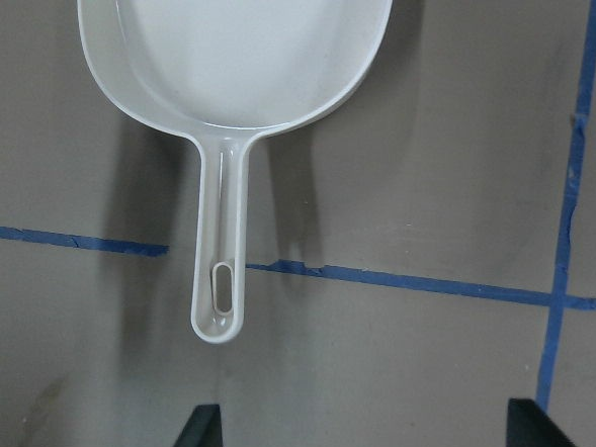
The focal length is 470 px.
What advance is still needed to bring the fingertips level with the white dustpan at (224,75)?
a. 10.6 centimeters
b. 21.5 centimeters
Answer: b
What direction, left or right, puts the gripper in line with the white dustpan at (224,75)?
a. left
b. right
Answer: a
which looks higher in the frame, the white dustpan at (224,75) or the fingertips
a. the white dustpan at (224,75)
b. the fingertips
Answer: a
